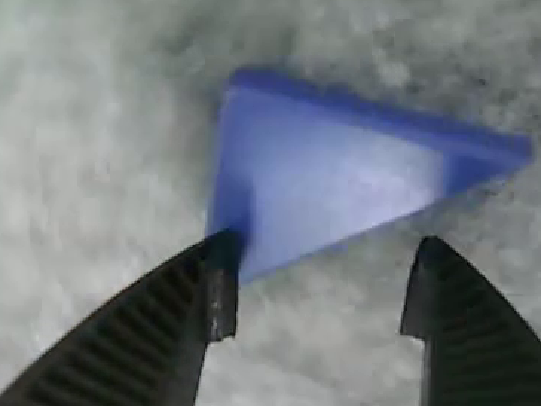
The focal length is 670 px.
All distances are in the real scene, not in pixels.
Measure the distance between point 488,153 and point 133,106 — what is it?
2.37 inches

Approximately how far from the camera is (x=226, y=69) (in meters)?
0.11

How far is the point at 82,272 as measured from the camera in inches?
5.51

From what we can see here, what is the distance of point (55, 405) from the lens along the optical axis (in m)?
0.09

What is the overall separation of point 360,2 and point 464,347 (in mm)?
54

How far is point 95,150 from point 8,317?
0.05 metres

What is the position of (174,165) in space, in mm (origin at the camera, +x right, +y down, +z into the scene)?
(-18, -7, 124)

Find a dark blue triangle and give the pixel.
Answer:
(321, 165)

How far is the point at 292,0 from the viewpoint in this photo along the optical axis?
0.344 ft

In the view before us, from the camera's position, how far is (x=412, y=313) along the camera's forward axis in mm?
117

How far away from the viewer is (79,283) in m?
0.14

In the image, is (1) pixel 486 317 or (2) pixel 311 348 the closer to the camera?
(1) pixel 486 317

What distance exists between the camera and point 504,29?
0.350 feet

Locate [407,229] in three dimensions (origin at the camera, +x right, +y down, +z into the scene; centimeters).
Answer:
(2.6, 0.5, 13.1)

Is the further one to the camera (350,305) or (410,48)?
(350,305)

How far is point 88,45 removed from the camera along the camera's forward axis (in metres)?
0.11

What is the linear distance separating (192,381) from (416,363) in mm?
63
